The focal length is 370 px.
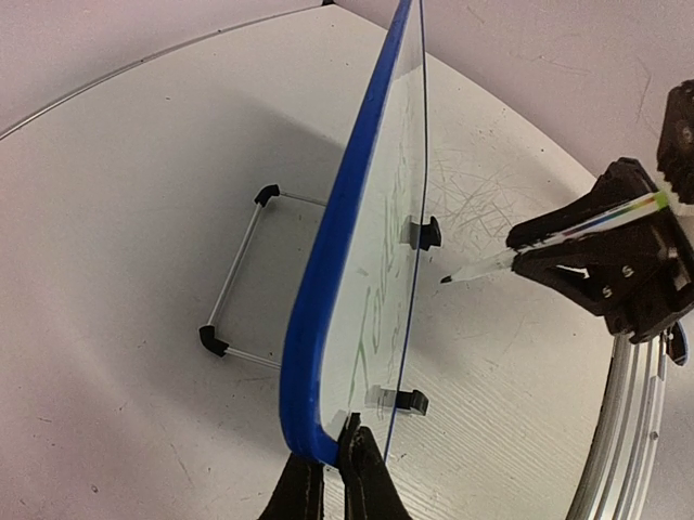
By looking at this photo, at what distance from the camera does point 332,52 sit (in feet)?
1.726

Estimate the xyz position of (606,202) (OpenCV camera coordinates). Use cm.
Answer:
(14.5, -2.8, 16.1)

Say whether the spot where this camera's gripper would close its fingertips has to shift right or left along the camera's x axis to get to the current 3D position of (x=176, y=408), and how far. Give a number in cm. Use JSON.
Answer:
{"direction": "left", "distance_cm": 11.2}

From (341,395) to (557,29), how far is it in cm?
69.0

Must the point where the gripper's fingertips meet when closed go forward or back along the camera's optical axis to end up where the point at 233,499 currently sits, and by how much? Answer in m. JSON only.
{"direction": "forward", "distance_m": 0.108}

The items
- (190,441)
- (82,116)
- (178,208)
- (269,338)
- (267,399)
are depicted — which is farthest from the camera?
(82,116)

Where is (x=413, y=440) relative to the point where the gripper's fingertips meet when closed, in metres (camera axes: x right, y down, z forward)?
(0.058, 0.091, 0.160)

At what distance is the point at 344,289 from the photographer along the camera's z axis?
70 millimetres

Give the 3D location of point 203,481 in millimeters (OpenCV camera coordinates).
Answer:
(-89, 152, 202)

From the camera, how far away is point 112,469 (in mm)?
187

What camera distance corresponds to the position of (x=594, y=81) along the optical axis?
1.594 ft

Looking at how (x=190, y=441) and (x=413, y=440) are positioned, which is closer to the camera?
(x=190, y=441)

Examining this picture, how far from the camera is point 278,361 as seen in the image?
26.2 cm

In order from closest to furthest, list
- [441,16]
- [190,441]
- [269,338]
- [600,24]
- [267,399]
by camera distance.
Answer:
[190,441] < [267,399] < [269,338] < [600,24] < [441,16]

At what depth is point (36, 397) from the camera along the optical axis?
0.632 feet

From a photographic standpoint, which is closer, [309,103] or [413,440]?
[413,440]

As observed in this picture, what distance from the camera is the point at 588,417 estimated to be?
0.298m

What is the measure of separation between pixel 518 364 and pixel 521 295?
0.260 ft

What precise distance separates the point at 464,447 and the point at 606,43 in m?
0.642

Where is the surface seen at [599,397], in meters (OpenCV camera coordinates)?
(0.287, 0.158, 0.314)

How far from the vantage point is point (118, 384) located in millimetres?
219

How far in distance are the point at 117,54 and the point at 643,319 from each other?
0.618m

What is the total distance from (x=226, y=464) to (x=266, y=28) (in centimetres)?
60.3

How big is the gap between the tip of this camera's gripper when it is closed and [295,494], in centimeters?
3.5

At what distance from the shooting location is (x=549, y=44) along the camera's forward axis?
50.2 centimetres

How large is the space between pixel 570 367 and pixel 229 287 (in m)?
0.348
